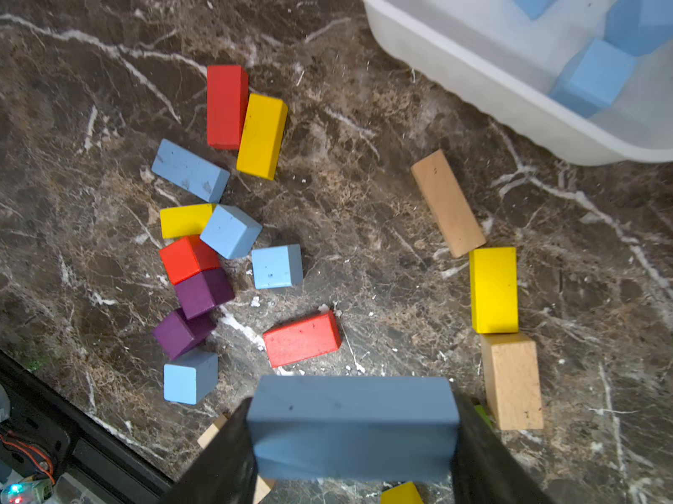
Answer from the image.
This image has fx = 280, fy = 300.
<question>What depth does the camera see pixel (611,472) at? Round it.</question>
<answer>around 21 centimeters</answer>
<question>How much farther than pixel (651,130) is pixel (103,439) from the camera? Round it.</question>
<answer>around 12 centimeters</answer>
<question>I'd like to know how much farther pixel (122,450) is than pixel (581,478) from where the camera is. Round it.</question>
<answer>around 8 centimeters</answer>
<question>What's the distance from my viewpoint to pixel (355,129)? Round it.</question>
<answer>around 23 centimeters</answer>
